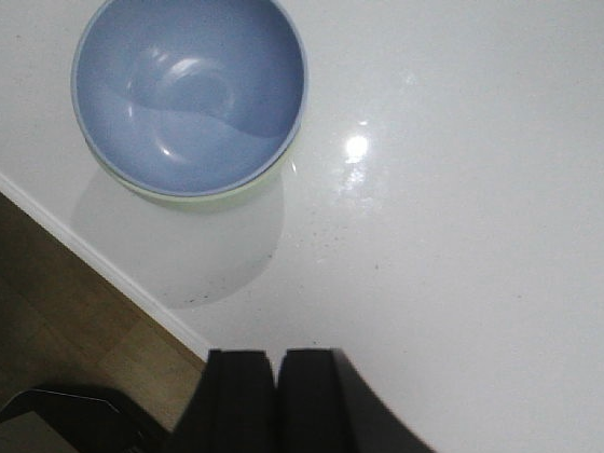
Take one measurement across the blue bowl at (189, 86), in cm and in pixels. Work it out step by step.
Real size ≈ 13.2 cm
Opposite edges: (72, 99), (303, 99)
Size in pixels = 303 − 72 = 231 px
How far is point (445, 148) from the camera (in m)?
0.375
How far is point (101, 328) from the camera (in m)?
1.043
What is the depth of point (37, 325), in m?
1.047
